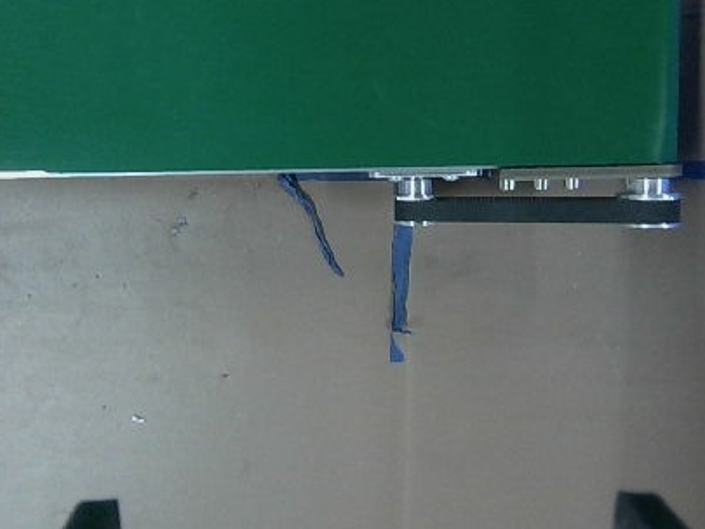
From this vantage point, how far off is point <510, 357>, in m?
I'd estimate 0.443m.

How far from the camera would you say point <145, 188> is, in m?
It's about 0.422m away.

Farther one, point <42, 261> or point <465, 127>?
That would be point <42, 261>.

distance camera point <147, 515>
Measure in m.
0.449m.

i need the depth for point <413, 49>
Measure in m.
I'd estimate 0.348m.

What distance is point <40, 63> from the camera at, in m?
Depth: 0.343m.

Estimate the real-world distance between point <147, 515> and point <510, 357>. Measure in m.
The distance is about 0.218m.

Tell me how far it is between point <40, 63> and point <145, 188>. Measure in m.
approx 0.096m

